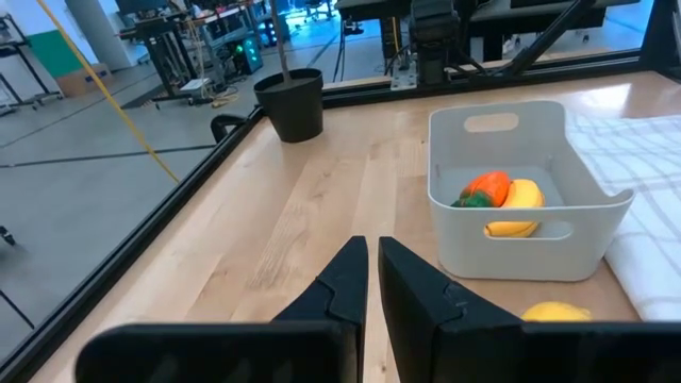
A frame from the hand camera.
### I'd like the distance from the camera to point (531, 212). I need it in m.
0.228 metres

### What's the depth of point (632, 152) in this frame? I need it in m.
0.360 metres

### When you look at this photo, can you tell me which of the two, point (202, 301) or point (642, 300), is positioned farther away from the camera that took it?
Point (202, 301)

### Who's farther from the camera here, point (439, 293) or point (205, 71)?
Point (205, 71)

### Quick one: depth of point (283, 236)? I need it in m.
0.386 metres

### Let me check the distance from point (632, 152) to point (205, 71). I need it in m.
4.642 metres

